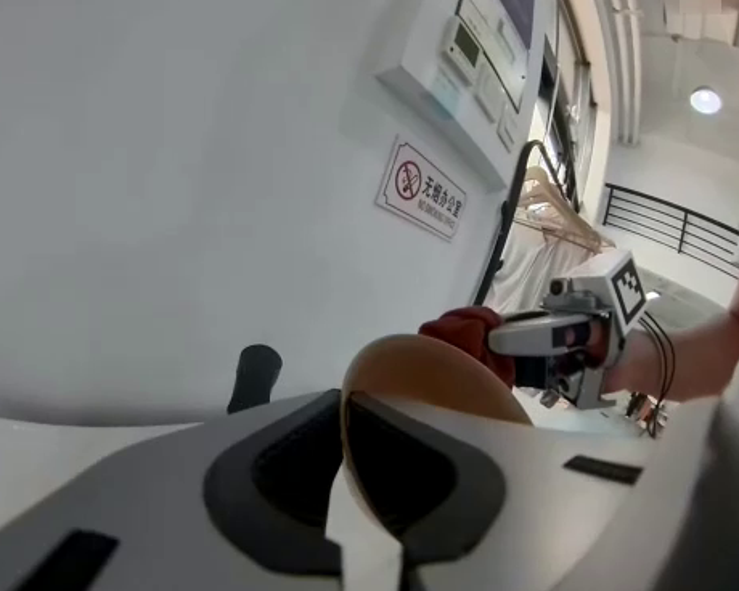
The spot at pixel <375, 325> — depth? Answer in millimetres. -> 465 millimetres
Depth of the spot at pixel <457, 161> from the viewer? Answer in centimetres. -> 44.3 centimetres
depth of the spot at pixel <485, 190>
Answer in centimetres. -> 54.3 centimetres
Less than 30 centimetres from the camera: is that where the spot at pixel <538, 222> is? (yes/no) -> No
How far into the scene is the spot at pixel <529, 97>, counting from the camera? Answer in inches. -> 18.2 inches
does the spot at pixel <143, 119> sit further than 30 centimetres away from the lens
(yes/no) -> No
